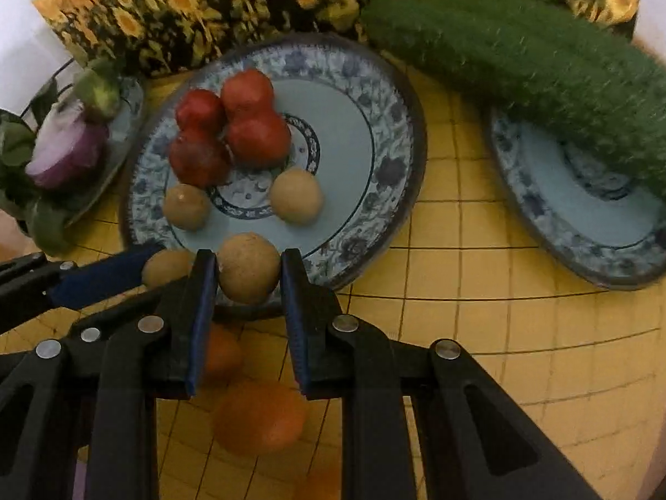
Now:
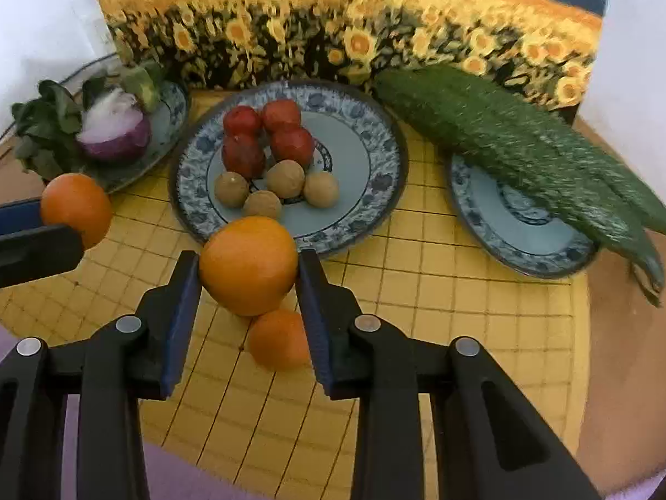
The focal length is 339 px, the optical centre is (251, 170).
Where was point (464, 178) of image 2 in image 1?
[512, 141]
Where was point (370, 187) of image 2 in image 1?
[374, 181]
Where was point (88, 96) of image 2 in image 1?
[41, 116]
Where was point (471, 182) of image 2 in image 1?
[523, 146]
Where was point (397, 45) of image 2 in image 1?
out of view
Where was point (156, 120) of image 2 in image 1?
[117, 124]
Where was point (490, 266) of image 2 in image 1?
[558, 275]
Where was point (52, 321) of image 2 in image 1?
hidden
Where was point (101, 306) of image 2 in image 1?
hidden
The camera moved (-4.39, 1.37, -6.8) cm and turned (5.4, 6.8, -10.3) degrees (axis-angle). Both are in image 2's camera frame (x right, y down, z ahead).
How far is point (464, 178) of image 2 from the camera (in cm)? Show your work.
Match in image 1: (512, 141)
Lens distortion: too large to triangulate
Depth by eye ≈ 20.7 cm
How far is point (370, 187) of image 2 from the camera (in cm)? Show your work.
Match in image 1: (374, 181)
Lens distortion: small
With the camera's turn undone = (374, 181) rotated by (-5.4, -6.8, 10.3) degrees = (325, 230)
Parallax in x = 325 - 370 = -45 px
Pixels from centre = 325 - 251 = 74 px
Depth = (focal length × move right - pixels from centre × move ahead) / parallax = (339 × (-4.39) - 74 × (-6.8)) / (-45) = (-1488.21 - (-503.2)) / (-45) = -985.01 / (-45) = 21.9 cm
